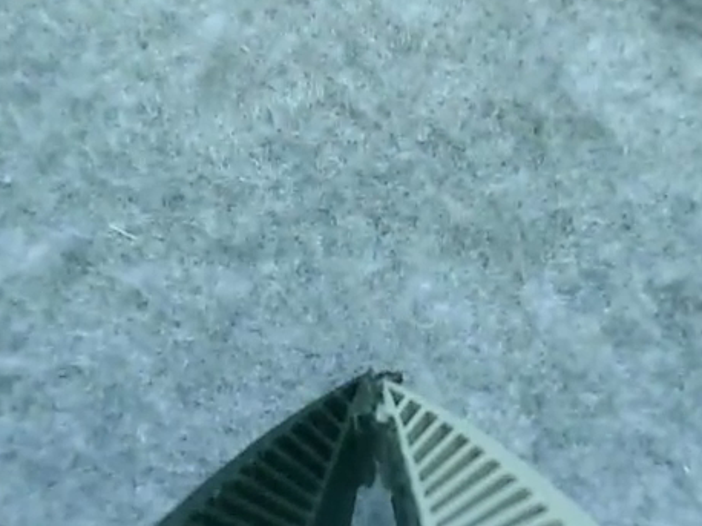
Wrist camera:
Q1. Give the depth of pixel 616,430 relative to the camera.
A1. Around 12.7 centimetres

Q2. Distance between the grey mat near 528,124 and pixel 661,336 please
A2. Around 4.9 centimetres

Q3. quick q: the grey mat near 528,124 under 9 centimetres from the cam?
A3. No

